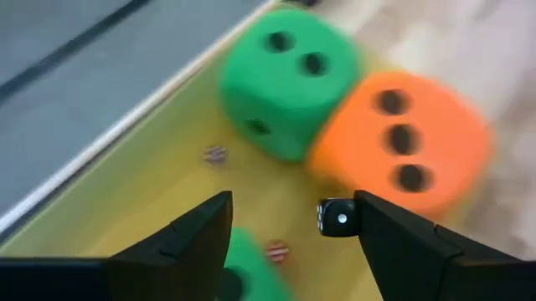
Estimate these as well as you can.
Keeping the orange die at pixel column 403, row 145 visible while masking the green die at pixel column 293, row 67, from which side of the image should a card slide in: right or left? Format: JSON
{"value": "left"}
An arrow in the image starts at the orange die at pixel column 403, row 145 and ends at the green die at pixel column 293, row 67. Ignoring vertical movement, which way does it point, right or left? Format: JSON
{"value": "left"}
